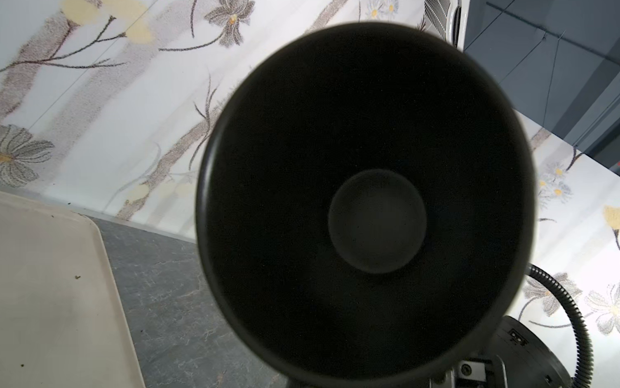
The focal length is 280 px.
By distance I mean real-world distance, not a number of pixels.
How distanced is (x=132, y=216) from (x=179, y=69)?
0.34 metres

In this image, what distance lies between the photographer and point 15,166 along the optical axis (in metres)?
0.50

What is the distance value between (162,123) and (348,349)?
630 mm

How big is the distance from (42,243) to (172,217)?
0.31 metres

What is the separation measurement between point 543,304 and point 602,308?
4.53 inches

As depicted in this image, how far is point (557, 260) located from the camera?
2.065 feet

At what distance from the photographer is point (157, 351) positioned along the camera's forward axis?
0.47 m

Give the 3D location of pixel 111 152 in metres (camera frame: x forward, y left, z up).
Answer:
(0.571, 0.374, 0.074)

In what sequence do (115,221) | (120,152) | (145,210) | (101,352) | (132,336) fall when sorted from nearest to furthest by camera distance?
(101,352)
(132,336)
(120,152)
(115,221)
(145,210)

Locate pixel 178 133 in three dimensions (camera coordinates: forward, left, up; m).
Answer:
(0.630, 0.280, 0.122)

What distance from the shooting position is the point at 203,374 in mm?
497

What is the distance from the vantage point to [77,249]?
0.49m

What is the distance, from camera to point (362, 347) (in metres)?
0.07

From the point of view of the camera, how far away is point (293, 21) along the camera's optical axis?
2.025 ft

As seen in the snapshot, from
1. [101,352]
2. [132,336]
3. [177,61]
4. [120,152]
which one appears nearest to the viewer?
[101,352]

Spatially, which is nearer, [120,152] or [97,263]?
[97,263]

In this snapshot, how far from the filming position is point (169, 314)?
1.769 ft

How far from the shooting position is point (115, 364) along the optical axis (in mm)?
399

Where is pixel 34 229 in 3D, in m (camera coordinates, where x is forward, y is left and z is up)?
(0.456, 0.403, -0.048)

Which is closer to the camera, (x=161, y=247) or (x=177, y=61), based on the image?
(x=177, y=61)

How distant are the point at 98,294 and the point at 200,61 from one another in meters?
0.41

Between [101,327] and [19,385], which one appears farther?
[101,327]

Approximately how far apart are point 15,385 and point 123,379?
4.13 inches
